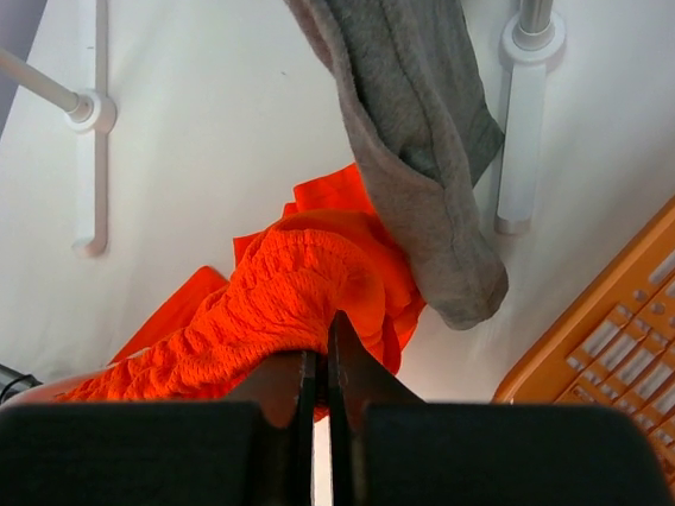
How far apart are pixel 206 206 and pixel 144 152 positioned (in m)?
0.12

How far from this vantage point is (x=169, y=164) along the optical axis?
21.62 inches

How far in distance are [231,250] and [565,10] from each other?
41.1 cm

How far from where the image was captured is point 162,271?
528 mm

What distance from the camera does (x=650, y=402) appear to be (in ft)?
1.20

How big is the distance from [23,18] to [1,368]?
0.50 meters

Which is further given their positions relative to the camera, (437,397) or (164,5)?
(164,5)

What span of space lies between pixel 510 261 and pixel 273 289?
1.146ft

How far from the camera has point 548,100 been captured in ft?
1.45

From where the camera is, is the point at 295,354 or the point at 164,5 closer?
the point at 295,354

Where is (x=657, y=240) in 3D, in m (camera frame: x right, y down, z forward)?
(0.175, -0.007, 0.256)

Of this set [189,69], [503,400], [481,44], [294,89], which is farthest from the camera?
[189,69]

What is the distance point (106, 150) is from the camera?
0.58 meters

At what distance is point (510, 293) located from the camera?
1.389ft

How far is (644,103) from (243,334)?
0.45 meters

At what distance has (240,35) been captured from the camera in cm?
55.1

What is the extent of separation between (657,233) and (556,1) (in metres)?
0.31

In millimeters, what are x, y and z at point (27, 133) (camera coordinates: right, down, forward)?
(-421, -163, 621)

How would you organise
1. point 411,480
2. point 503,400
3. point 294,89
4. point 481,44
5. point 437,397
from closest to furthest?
1. point 411,480
2. point 503,400
3. point 437,397
4. point 481,44
5. point 294,89

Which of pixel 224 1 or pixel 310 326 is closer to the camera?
pixel 310 326

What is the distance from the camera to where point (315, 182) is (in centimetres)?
47.7

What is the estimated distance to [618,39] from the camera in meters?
0.43

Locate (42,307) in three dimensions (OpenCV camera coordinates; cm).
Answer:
(-36.9, 6.8, 56.9)
